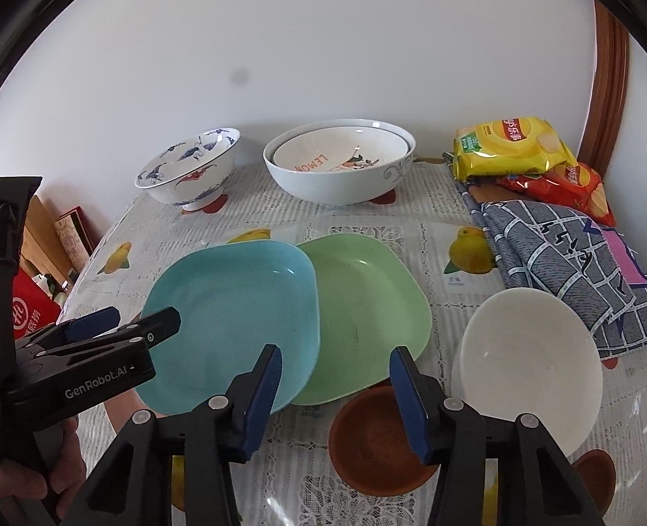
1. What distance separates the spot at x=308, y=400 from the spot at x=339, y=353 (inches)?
2.0
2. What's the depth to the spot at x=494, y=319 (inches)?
5.9
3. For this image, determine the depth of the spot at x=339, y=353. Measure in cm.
20.2
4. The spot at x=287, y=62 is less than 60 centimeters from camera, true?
Yes.
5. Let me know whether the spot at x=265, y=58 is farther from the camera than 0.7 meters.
No.
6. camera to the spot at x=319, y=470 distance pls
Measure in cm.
14.3
